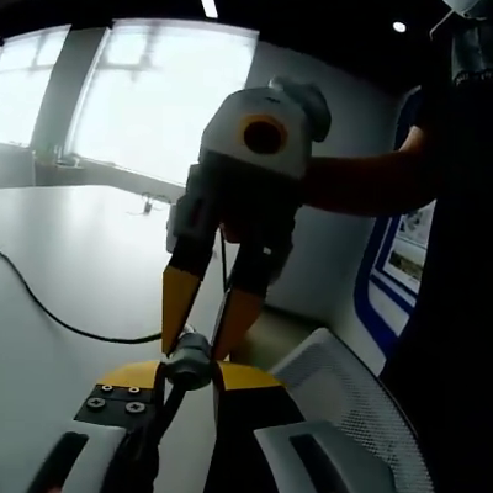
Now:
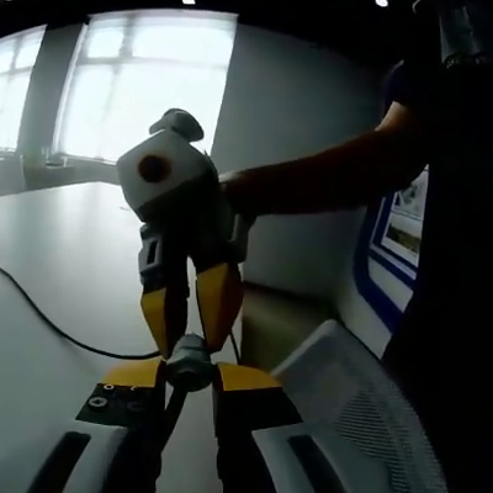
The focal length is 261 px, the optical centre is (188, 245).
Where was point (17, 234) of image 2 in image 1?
[23, 225]
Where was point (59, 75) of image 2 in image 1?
[79, 77]
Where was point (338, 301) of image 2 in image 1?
[335, 323]
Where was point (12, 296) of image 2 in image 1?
[11, 281]
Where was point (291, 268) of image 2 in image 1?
[292, 287]
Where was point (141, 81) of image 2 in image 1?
[158, 90]
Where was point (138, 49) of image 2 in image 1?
[158, 58]
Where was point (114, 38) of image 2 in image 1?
[135, 45]
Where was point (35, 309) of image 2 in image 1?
[32, 296]
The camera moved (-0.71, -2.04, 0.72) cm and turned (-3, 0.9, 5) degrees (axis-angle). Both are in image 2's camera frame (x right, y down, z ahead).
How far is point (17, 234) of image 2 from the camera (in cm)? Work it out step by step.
Same point in image 1: (23, 225)
Lens distortion: too large to triangulate
Depth by eye: about 69.7 cm
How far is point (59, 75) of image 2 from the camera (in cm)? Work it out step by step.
Same point in image 1: (79, 77)
Lens distortion: too large to triangulate
Depth by eye: about 242.2 cm
